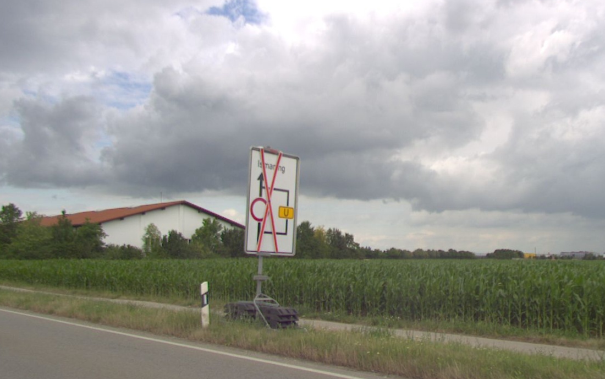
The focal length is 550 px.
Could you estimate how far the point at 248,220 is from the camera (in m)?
10.7

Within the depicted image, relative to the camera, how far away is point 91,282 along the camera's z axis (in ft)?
97.7

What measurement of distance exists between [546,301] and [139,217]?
73.9m

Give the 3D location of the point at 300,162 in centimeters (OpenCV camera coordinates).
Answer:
(-3, -51, 1110)

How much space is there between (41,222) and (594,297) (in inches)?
2537

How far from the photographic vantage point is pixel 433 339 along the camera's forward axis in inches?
479

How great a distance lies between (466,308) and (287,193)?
602 cm

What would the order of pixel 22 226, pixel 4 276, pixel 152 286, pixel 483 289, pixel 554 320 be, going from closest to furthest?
1. pixel 554 320
2. pixel 483 289
3. pixel 152 286
4. pixel 4 276
5. pixel 22 226

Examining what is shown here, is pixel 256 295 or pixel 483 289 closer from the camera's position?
pixel 483 289

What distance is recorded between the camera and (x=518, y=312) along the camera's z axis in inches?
506

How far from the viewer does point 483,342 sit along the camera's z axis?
11.8 metres

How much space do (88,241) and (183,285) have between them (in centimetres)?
5196

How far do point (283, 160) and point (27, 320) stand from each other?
8452 mm

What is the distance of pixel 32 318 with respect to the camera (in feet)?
49.4

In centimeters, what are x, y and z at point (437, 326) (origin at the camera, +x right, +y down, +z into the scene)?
(351, 344, 1372)

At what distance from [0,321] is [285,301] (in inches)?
331

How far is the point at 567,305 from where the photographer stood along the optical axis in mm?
12005

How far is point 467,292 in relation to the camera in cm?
1465

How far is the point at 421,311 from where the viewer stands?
51.3 feet

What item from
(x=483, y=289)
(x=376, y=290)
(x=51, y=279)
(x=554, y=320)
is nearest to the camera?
(x=554, y=320)

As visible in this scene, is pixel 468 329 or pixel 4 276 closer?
pixel 468 329

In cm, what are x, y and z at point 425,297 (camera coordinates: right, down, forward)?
(368, 311, 1589)

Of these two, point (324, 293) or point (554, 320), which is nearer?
point (554, 320)
